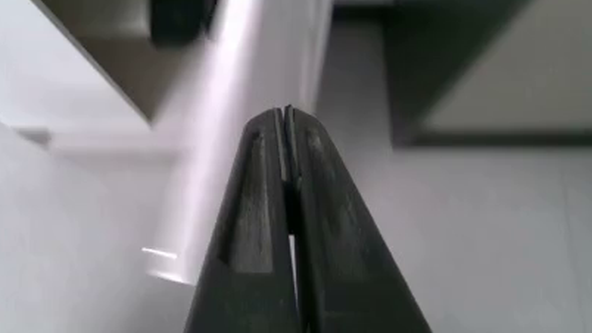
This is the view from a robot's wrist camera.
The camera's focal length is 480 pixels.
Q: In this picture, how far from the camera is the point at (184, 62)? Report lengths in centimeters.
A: 88.0 cm.
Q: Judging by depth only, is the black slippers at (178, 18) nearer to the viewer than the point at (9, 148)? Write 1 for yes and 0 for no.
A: 1
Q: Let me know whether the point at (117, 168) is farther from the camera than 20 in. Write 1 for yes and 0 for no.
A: 1
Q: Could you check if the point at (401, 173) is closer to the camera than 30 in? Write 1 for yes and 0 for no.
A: 0
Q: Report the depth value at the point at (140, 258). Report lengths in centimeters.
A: 99.3 cm.
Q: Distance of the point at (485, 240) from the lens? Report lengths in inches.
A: 39.6 in.
